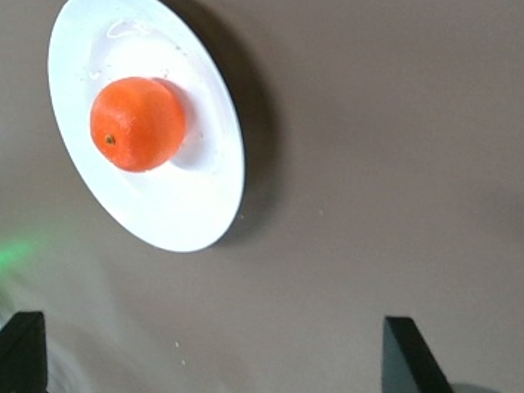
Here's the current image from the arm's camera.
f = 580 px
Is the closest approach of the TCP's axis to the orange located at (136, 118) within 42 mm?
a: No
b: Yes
a
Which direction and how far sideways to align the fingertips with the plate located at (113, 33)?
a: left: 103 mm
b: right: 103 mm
a
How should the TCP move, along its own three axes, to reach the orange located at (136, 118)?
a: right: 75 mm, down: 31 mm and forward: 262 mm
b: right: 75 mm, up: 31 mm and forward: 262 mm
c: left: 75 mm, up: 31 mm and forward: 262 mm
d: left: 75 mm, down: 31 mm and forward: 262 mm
c
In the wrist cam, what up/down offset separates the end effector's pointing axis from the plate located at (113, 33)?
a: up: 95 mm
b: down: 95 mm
a
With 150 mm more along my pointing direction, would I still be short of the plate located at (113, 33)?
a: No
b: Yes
b
